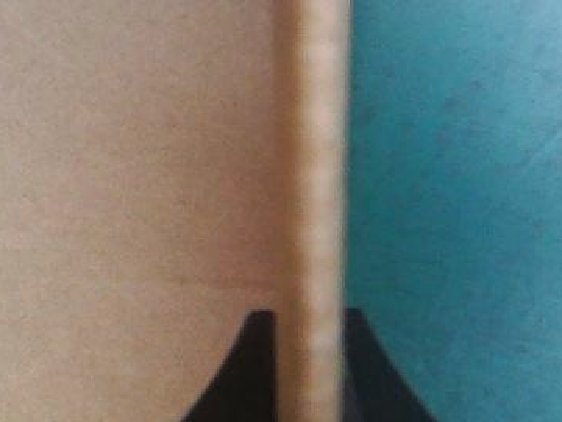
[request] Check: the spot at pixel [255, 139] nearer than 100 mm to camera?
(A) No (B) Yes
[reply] A
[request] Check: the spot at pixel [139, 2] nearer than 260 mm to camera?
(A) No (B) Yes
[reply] B
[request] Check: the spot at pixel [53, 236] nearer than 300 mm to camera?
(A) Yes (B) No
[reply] A
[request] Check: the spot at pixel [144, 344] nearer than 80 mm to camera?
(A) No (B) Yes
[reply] A
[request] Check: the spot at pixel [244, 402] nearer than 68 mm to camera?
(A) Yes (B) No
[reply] B
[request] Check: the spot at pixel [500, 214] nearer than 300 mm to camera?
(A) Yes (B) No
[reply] A
